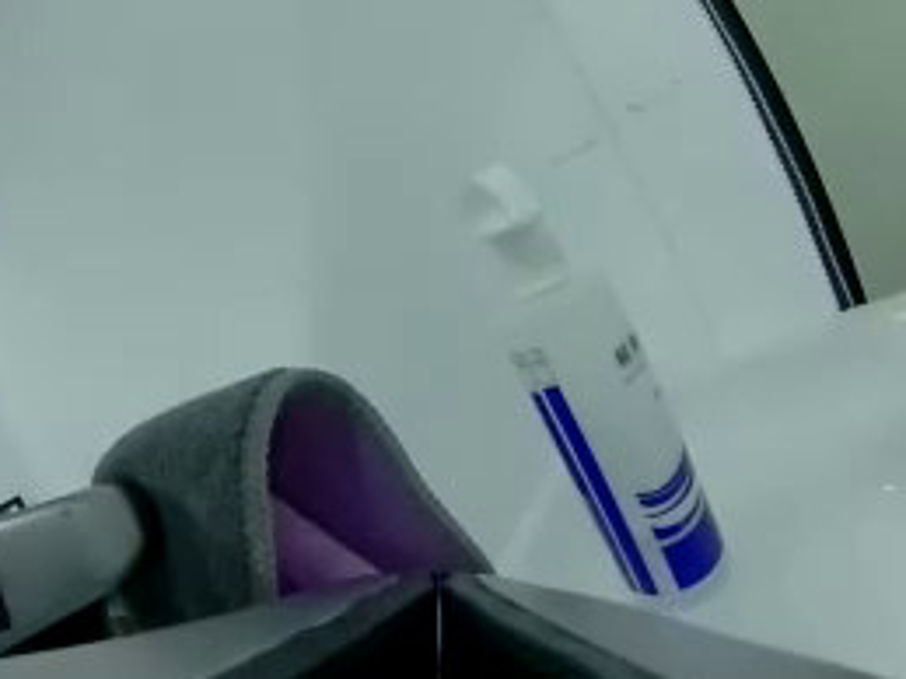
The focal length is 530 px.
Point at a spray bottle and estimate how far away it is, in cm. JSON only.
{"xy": [603, 432], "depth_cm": 22.9}
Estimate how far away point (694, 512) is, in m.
0.24
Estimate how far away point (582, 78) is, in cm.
35.8
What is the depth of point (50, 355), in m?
1.22
